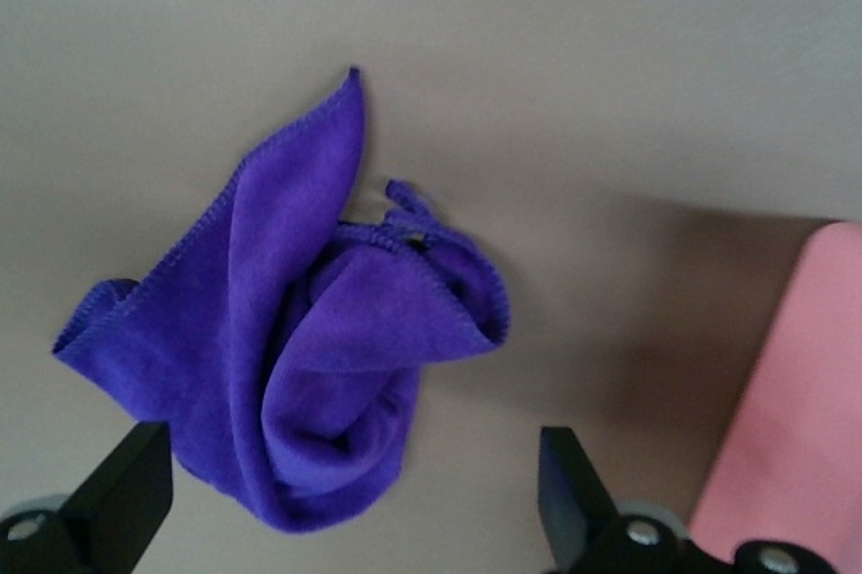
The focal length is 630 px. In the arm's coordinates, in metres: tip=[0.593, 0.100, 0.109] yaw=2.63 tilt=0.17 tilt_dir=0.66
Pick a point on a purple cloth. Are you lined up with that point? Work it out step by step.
Purple cloth: pixel (310, 338)
Going straight down, the gripper lands at: (384, 316)
Gap right in the picture: about -0.029 m
Gap up in the picture: about -0.010 m
Picture right, in the arm's axes = (cos(yaw), sin(yaw)) = (cos(2.63), sin(2.63)) = (-0.872, 0.490)
Picture up, in the arm's axes = (-sin(yaw), cos(yaw)) = (-0.490, -0.872)
Move = gap right * picture right + gap up * picture up = -0.029 * (-0.872, 0.490) + (-0.010) * (-0.490, -0.872) = (0.030, -0.005) m
Goal = tip + move = (0.593, 0.100) + (0.030, -0.005) = (0.623, 0.095) m
Length of the move = sqrt(0.030^2 + (-0.005)^2) = 0.030 m
Lined up (within 0.02 m)? 0.030 >= 0.02, so no
